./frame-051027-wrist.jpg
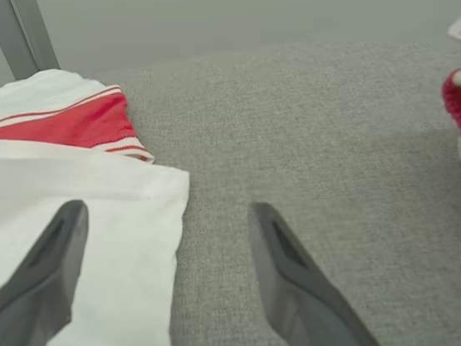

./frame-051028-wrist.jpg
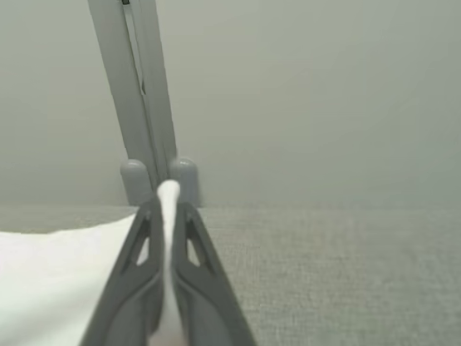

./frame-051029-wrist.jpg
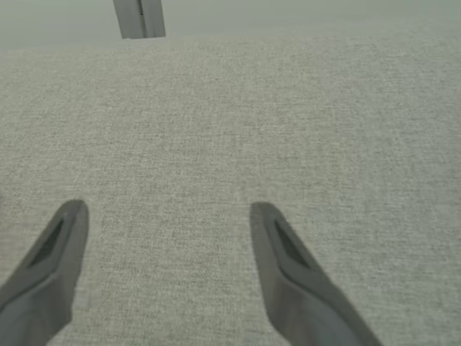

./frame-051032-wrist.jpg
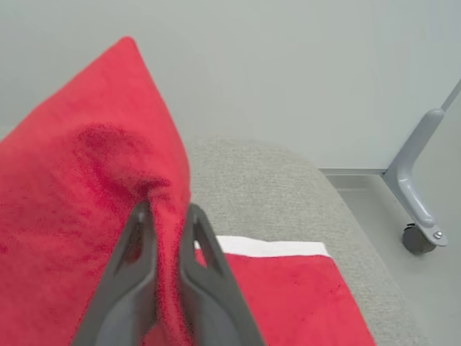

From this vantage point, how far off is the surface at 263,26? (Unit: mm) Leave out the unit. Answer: 635
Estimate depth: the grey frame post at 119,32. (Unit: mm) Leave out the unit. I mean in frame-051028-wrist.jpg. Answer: 487
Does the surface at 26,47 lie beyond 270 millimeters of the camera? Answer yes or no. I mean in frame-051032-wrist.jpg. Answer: Yes
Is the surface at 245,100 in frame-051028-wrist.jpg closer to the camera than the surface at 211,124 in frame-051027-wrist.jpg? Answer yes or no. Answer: No
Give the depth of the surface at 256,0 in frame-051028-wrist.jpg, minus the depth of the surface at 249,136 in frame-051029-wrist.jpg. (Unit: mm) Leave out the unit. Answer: 227
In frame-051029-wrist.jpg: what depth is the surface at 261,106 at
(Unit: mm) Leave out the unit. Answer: 258
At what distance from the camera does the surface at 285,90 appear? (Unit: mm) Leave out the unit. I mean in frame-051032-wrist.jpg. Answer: 726
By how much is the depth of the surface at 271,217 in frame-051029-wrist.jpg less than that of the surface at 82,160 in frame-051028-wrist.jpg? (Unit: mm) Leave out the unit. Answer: 480
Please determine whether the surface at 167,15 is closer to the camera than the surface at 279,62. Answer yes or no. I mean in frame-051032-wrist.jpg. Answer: Yes
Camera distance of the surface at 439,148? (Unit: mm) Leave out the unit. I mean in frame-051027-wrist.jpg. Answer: 208
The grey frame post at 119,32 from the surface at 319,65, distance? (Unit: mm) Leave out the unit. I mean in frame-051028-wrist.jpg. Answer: 237
